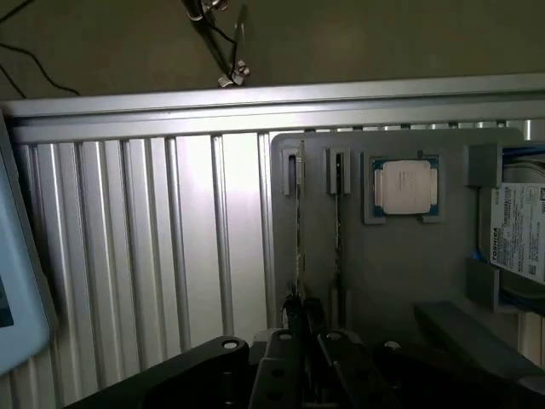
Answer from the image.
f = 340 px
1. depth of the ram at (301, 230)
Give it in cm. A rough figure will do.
27 centimeters.
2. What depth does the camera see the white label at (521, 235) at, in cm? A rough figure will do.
22 centimeters.
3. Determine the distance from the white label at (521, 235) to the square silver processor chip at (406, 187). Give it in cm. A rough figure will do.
8 centimeters.
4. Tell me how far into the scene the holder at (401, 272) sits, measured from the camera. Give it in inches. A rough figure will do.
11 inches.
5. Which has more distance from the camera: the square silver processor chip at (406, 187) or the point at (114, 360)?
The point at (114, 360).
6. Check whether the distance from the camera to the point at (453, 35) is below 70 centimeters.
No.
